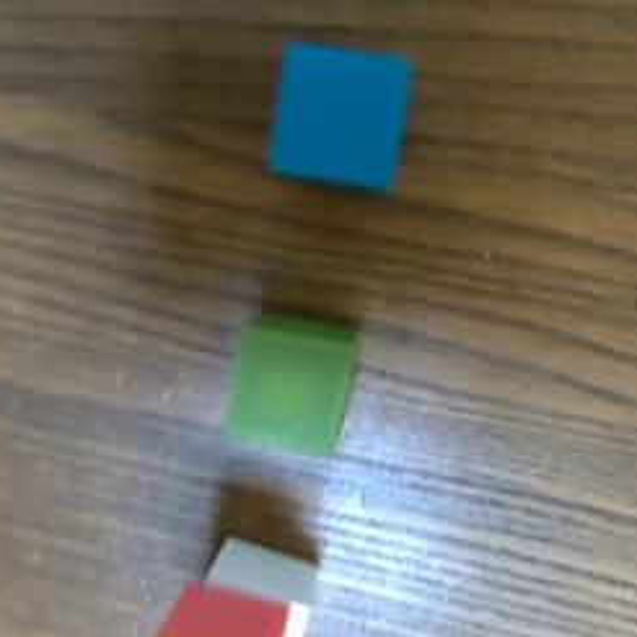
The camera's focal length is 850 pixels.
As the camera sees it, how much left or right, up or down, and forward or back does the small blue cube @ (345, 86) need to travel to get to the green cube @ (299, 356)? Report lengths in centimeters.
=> 0.9 centimetres left / 5.5 centimetres down / 1.2 centimetres forward.
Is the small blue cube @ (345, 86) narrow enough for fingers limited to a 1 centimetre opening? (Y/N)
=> N.
